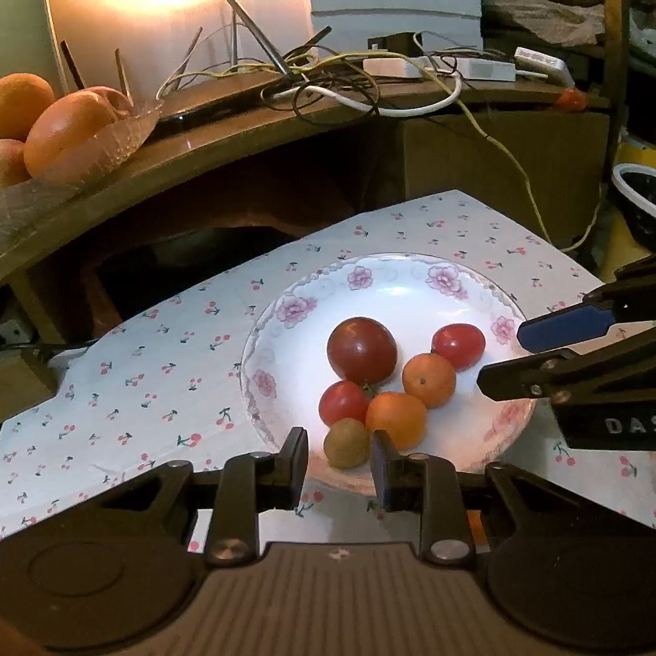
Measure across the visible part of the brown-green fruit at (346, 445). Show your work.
Physical span ≈ 2.7 cm
Edges: (346, 418), (346, 470)
Span in pixels = 470 − 418 = 52 px
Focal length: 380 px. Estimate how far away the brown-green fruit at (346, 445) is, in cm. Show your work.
Distance = focal length × physical span ÷ span in pixels = 380 × 2.7 ÷ 52 = 19.7 cm
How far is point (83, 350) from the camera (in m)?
0.304
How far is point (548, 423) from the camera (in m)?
0.206
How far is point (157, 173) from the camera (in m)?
0.248
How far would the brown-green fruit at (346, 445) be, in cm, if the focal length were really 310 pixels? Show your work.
Distance = focal length × physical span ÷ span in pixels = 310 × 2.7 ÷ 52 = 16.1 cm
